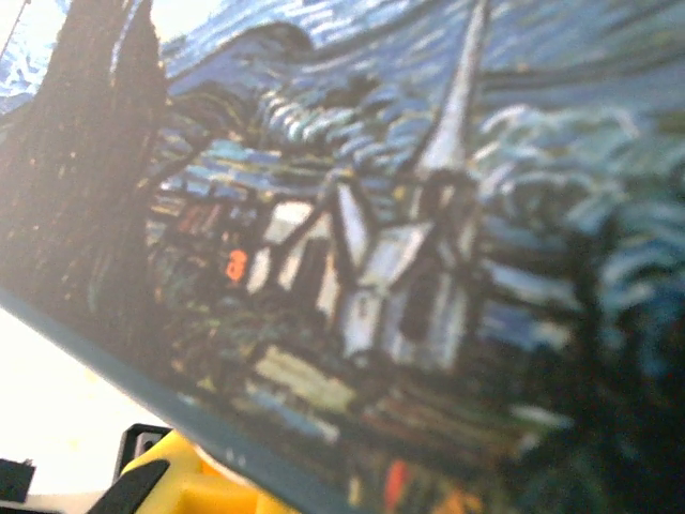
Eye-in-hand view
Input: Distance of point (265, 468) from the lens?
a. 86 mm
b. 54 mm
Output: b. 54 mm
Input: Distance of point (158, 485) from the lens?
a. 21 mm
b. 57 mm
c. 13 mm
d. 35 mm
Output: b. 57 mm
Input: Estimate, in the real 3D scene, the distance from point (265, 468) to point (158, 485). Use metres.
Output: 0.017 m
